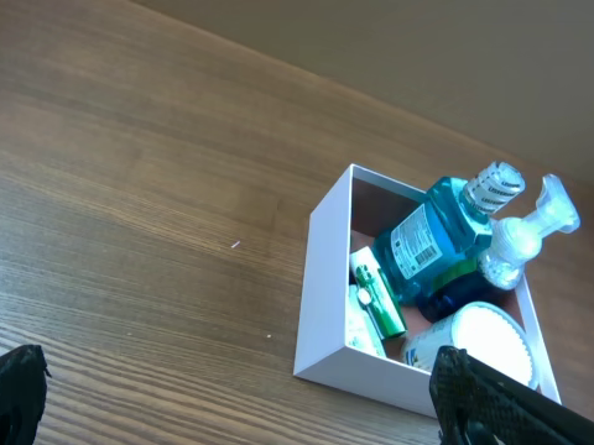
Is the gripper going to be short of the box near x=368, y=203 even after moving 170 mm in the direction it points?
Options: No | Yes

Yes

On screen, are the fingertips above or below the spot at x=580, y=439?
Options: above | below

above

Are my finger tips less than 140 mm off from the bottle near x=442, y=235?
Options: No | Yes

No

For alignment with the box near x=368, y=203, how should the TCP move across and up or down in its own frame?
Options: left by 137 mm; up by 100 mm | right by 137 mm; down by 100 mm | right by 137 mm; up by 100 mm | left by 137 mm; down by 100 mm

right by 137 mm; down by 100 mm

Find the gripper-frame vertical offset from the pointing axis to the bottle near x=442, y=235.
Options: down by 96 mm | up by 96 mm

down by 96 mm

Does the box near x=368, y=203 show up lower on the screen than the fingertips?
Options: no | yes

no

